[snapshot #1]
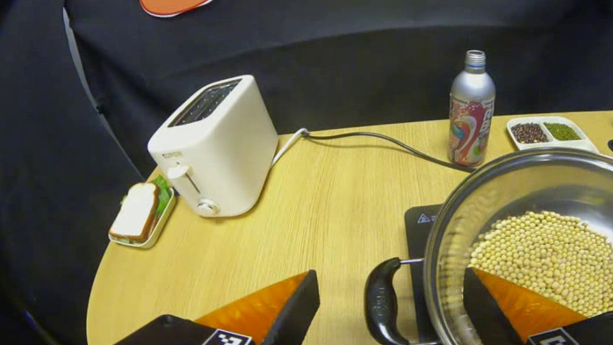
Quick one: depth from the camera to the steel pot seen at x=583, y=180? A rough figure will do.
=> The camera is separated from the steel pot seen at x=583, y=180 by 168 mm.
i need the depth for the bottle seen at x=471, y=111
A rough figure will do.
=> The bottle seen at x=471, y=111 lies at roughly 293 mm from the camera.
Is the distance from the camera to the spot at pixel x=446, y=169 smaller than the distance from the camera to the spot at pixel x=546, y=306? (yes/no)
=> no
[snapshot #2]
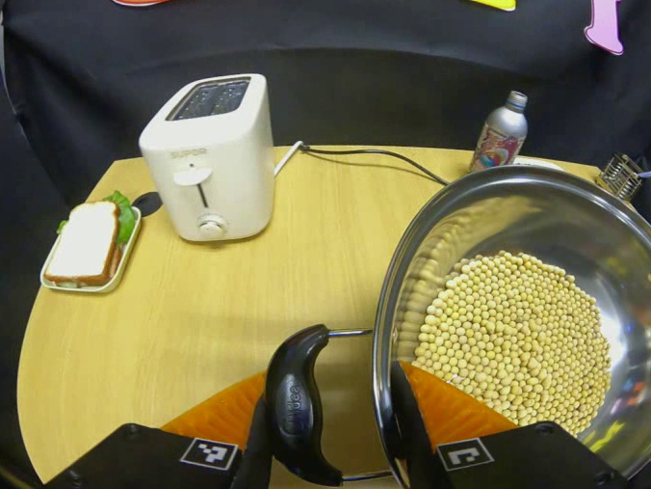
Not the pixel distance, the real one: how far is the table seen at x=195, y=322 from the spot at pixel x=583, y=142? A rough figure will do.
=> Between the table seen at x=195, y=322 and the spot at pixel x=583, y=142, the distance is 964 mm.
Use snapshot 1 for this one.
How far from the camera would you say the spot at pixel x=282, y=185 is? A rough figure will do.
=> Seen from the camera, the spot at pixel x=282, y=185 lies at a depth of 448 mm.
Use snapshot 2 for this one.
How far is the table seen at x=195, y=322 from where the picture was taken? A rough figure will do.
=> The distance from the camera to the table seen at x=195, y=322 is 280 mm.
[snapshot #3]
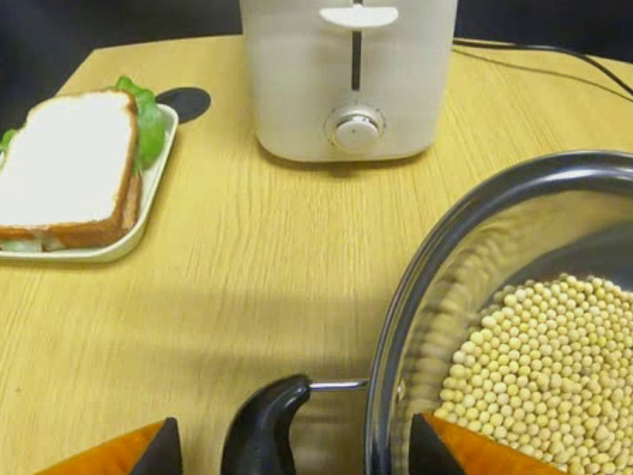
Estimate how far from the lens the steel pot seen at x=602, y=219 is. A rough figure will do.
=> From where the picture was taken, the steel pot seen at x=602, y=219 is about 195 mm away.
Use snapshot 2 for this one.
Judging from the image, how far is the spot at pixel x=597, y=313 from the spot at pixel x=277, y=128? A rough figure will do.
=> Between the spot at pixel x=597, y=313 and the spot at pixel x=277, y=128, the distance is 589 mm.
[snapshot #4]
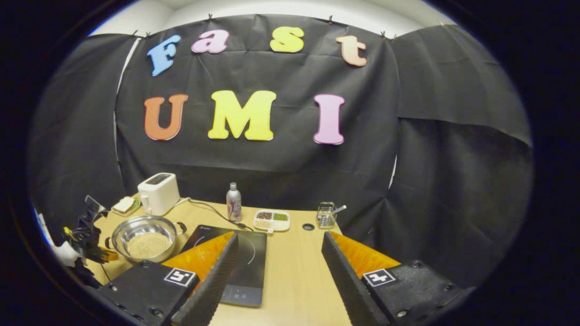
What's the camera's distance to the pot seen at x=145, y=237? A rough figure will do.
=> The range from the camera to the pot seen at x=145, y=237 is 400 mm.
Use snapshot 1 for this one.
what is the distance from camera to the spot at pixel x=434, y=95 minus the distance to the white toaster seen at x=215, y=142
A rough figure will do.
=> The depth of the spot at pixel x=434, y=95 exceeds that of the white toaster seen at x=215, y=142 by 189 mm.
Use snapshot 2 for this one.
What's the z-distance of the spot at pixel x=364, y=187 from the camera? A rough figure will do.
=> The scene depth at the spot at pixel x=364, y=187 is 430 mm.
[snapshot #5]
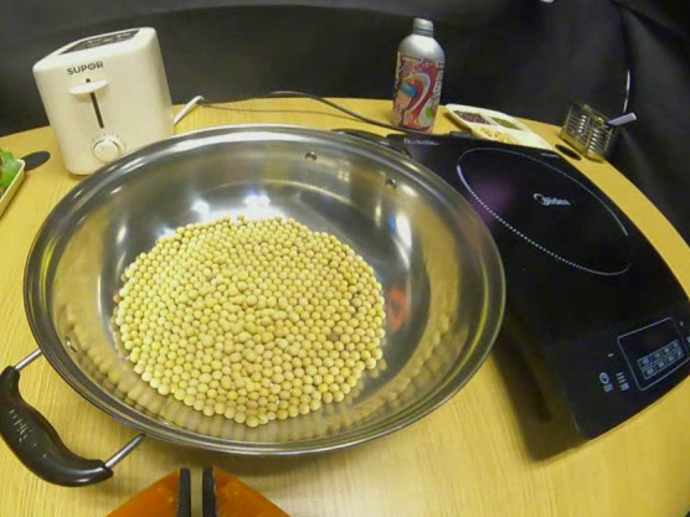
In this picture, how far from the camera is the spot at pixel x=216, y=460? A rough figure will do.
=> The spot at pixel x=216, y=460 appears at a camera distance of 156 mm.
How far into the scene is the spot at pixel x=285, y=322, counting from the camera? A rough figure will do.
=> From the viewpoint of this photo, the spot at pixel x=285, y=322 is 223 mm away.
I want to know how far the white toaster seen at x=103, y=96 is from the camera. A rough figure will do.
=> As far as I can tell, the white toaster seen at x=103, y=96 is 285 mm from the camera.
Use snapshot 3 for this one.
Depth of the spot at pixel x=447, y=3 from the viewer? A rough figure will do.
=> The depth of the spot at pixel x=447, y=3 is 191 mm.
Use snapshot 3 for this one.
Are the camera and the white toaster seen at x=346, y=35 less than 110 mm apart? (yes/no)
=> no
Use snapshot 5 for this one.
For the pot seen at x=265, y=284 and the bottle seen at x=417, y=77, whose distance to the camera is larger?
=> Of the two, the pot seen at x=265, y=284 and the bottle seen at x=417, y=77, the farther is the bottle.
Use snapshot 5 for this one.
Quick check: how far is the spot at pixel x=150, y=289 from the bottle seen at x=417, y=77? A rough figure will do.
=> Straight-line distance, the spot at pixel x=150, y=289 to the bottle seen at x=417, y=77: 438 mm.
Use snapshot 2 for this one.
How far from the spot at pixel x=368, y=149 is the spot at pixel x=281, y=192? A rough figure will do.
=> The distance separating the spot at pixel x=281, y=192 and the spot at pixel x=368, y=149 is roughly 166 mm.
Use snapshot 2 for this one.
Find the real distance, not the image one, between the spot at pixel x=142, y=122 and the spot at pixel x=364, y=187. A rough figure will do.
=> The spot at pixel x=142, y=122 and the spot at pixel x=364, y=187 sit about 452 mm from each other.
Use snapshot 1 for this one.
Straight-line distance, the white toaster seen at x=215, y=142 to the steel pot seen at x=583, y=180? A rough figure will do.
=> In the real scene, the white toaster seen at x=215, y=142 and the steel pot seen at x=583, y=180 are separated by 416 mm, point to point.
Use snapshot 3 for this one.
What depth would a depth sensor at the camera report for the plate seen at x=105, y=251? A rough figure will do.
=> Seen from the camera, the plate seen at x=105, y=251 lies at a depth of 215 mm.
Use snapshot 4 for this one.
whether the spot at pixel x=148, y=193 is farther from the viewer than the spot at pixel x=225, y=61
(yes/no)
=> no
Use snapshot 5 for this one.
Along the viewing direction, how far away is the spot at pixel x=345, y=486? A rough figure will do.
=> Measured from the camera, the spot at pixel x=345, y=486 is 159 mm away.
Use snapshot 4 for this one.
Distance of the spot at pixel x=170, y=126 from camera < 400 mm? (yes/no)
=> no
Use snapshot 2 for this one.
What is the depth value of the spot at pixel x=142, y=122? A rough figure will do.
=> The spot at pixel x=142, y=122 appears at a camera distance of 477 mm.
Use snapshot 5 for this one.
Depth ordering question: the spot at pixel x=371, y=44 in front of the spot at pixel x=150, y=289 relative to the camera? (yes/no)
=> no
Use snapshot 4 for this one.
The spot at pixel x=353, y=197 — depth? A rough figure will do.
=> The range from the camera to the spot at pixel x=353, y=197 is 931 mm.
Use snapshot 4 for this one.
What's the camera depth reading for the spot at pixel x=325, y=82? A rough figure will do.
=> The spot at pixel x=325, y=82 sits 813 mm from the camera.
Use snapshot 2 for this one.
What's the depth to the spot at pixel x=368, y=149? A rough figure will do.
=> The range from the camera to the spot at pixel x=368, y=149 is 471 mm.
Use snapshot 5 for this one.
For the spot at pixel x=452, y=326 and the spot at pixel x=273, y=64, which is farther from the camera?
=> Comparing how far the spot at pixel x=452, y=326 and the spot at pixel x=273, y=64 are from the camera, the farther is the spot at pixel x=273, y=64.
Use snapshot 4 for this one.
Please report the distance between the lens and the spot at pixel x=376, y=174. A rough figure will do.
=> Along the camera's viewing axis, the spot at pixel x=376, y=174 is 872 mm out.
